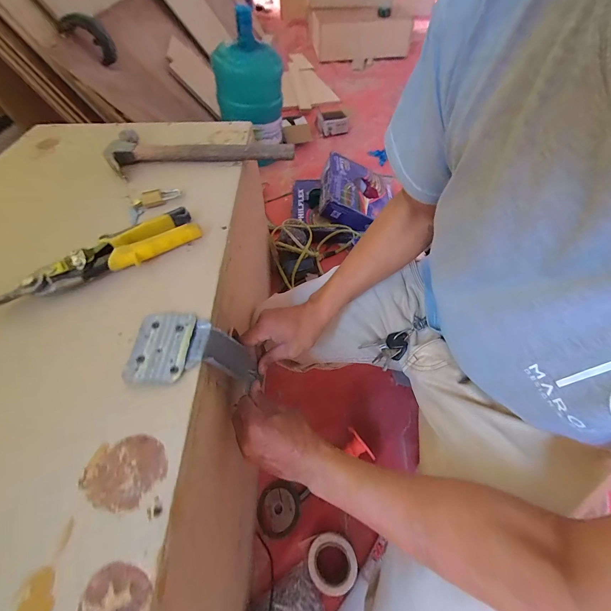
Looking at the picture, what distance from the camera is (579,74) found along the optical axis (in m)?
0.141

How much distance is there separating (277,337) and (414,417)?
429 millimetres

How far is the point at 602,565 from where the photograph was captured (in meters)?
0.191

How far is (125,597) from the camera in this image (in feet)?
0.663

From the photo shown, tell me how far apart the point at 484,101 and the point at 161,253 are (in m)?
0.369

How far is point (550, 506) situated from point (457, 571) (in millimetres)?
118

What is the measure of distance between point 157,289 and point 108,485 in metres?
0.223

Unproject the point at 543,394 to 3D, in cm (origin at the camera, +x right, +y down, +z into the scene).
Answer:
(19.0, 7.0, 22.4)

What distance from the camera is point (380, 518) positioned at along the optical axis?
265mm

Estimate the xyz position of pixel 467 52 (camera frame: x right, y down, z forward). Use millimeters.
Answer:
(111, -174, 189)

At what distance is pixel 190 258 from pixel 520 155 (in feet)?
1.212

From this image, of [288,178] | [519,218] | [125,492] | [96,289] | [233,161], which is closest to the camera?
[519,218]

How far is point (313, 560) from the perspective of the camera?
478 mm

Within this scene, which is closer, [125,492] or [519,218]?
[519,218]

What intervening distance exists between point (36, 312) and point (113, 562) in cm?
27.1

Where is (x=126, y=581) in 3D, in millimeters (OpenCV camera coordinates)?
(-124, 192, 207)

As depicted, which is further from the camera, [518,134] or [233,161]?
[233,161]

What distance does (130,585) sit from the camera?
20.5 centimetres

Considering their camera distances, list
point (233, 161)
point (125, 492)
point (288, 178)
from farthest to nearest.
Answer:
point (288, 178) → point (233, 161) → point (125, 492)

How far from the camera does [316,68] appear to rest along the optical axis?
82.13 inches

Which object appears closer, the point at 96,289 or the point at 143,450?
the point at 143,450

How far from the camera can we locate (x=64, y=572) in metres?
0.210

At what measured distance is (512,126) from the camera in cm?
17.7
